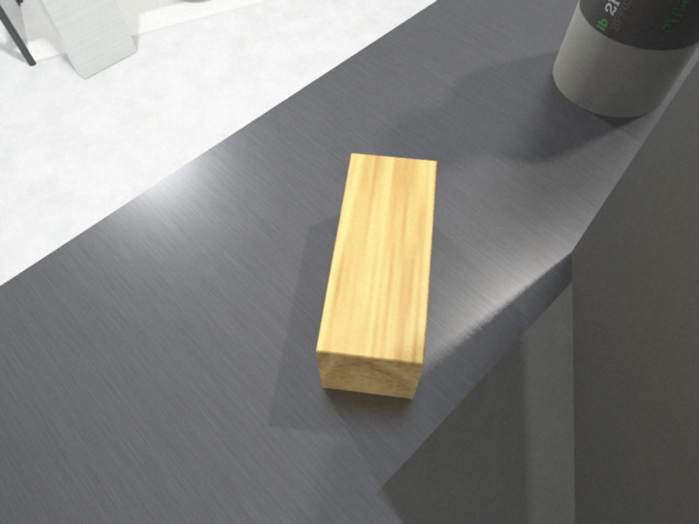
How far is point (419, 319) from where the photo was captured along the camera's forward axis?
171 millimetres

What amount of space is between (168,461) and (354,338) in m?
0.081

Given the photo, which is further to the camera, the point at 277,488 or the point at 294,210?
the point at 294,210

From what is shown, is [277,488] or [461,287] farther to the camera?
[461,287]

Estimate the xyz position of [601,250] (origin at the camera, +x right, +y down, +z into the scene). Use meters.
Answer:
(0.093, -0.004, 0.192)

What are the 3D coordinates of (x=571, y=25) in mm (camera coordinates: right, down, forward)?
(112, -120, 263)

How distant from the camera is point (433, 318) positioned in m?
0.211

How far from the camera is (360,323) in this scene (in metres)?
0.170

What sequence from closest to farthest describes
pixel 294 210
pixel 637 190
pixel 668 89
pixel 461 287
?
pixel 637 190 → pixel 461 287 → pixel 294 210 → pixel 668 89

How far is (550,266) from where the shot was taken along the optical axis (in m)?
0.223

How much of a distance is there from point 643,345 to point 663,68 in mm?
164

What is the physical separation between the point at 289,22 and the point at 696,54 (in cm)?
121.9

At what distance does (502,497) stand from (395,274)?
0.275 ft

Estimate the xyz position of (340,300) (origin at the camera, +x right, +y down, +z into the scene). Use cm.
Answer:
(-0.3, 1.3, 17.4)

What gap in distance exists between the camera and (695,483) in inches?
4.39

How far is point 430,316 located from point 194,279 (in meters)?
0.101

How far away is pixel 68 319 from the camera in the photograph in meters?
0.213

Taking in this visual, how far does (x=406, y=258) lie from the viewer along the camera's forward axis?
0.183 metres

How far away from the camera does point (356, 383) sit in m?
0.187

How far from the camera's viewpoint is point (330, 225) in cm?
23.6

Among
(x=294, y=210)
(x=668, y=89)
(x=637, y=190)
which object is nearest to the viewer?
(x=637, y=190)

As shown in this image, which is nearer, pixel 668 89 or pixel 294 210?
pixel 294 210

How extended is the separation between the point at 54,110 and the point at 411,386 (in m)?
1.285
